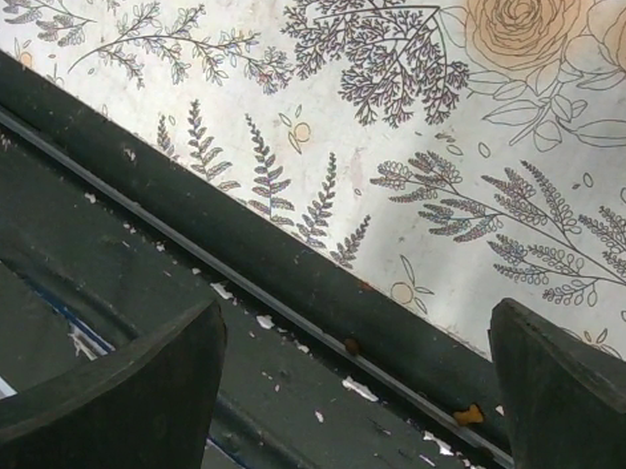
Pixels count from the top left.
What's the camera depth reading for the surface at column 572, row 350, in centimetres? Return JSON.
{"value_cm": 10.2}
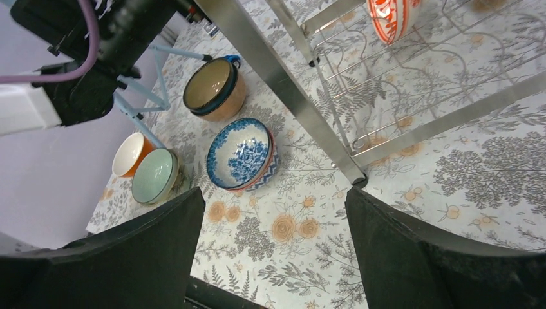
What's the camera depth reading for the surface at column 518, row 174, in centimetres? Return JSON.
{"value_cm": 28.6}
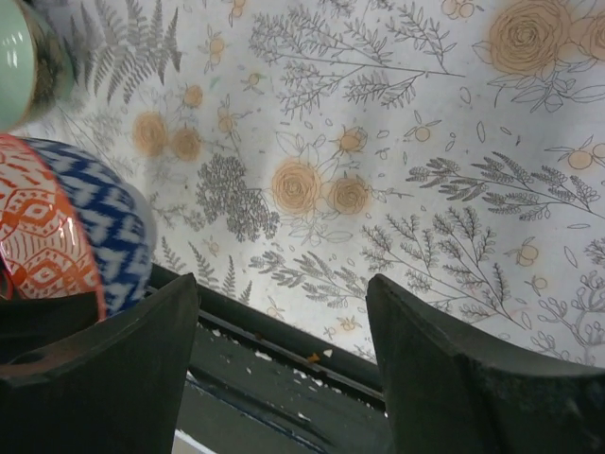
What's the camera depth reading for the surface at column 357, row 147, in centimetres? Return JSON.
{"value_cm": 28.8}
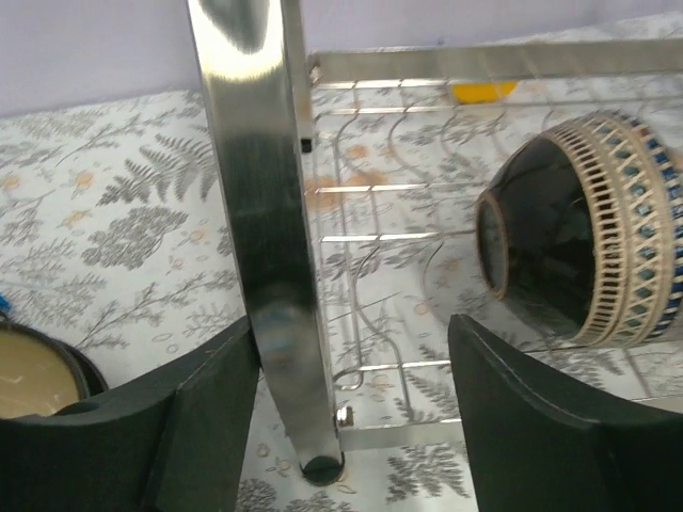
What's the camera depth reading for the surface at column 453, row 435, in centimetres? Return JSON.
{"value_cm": 24.1}
